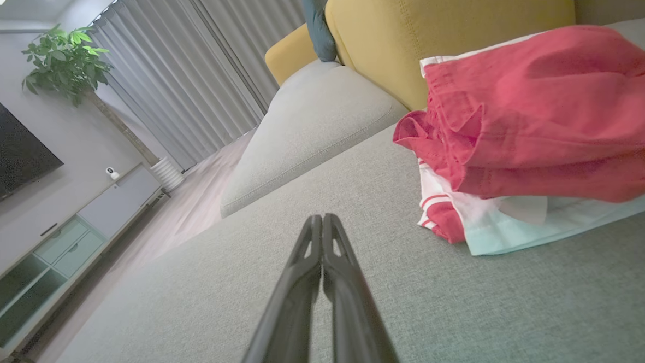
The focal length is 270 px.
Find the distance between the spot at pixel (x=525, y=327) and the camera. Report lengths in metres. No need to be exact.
I'd say 0.13 m.
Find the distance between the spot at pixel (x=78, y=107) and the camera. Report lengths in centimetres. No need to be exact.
I'd say 290 cm.
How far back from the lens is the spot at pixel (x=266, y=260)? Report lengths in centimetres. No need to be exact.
The camera is 29 cm from the spot at pixel (x=266, y=260).
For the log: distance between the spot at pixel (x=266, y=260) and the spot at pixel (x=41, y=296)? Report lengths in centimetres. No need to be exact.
That's roughly 230 cm.
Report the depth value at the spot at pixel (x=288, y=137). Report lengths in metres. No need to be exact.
0.76 m from the camera.
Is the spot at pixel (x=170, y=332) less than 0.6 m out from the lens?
Yes.
